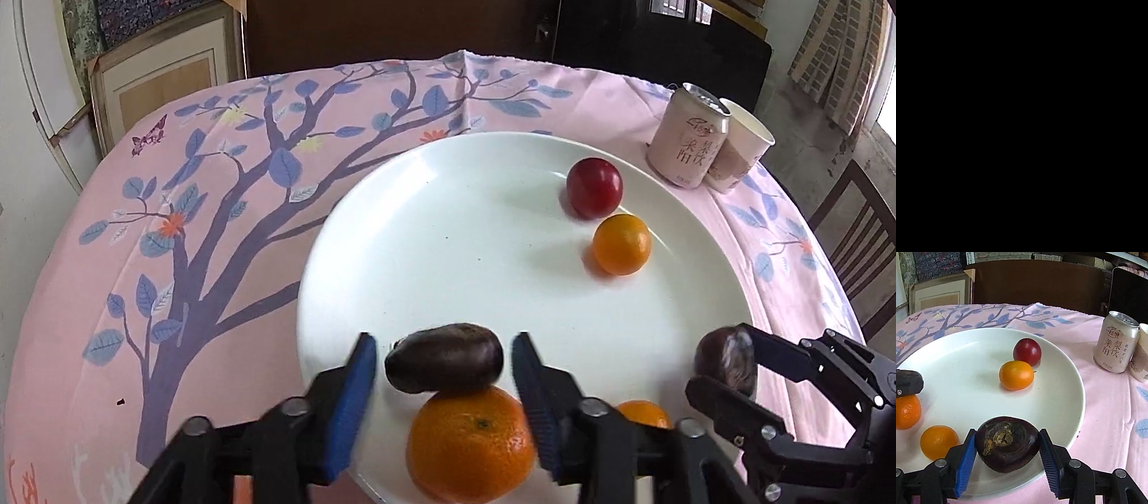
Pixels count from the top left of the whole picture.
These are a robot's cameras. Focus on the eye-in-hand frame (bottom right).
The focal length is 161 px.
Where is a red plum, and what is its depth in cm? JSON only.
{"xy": [1027, 351], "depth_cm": 20.4}
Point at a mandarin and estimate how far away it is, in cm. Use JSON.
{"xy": [904, 411], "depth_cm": 14.2}
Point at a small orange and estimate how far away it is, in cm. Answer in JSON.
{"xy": [1016, 375], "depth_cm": 17.9}
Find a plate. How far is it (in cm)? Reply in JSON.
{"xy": [955, 360], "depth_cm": 24.6}
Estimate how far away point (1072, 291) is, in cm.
74.8
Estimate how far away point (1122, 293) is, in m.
0.57
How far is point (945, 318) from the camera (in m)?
0.40
